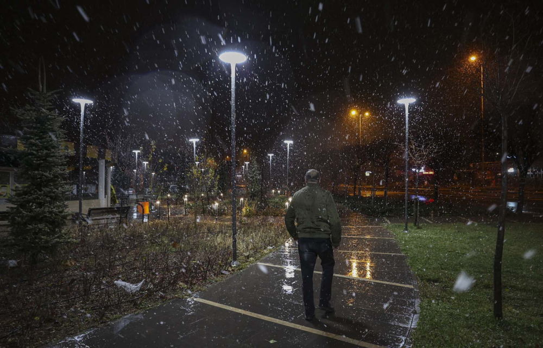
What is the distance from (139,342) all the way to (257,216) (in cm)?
1479

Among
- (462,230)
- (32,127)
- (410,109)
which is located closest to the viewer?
(32,127)

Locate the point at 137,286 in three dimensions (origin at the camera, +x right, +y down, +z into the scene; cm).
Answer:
(-235, 197, 559)

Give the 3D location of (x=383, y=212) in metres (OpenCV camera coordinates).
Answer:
(6.73, 2.30, 19.19)

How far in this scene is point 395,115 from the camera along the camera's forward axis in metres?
24.5

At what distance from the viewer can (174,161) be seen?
40.9 metres

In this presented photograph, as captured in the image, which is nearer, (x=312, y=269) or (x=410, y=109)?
(x=312, y=269)

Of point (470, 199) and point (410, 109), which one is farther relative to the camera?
point (470, 199)

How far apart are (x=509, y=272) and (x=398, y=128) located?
18.8 m

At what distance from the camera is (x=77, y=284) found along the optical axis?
19.7ft

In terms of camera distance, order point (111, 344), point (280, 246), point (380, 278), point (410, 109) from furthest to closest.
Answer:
point (410, 109)
point (280, 246)
point (380, 278)
point (111, 344)

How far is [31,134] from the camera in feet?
24.9

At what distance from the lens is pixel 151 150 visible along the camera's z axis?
19.6 meters

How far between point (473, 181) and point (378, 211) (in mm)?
43179

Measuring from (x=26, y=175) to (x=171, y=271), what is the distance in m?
4.36

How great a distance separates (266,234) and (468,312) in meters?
7.32

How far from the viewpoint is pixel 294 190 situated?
34.0m

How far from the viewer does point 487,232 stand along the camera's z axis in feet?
38.9

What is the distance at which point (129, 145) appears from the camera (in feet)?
78.5

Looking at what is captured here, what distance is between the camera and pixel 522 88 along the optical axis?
16.9 feet

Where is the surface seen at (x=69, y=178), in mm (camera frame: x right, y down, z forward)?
(-14338, 328, 22734)

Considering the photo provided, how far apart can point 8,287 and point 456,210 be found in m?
21.2
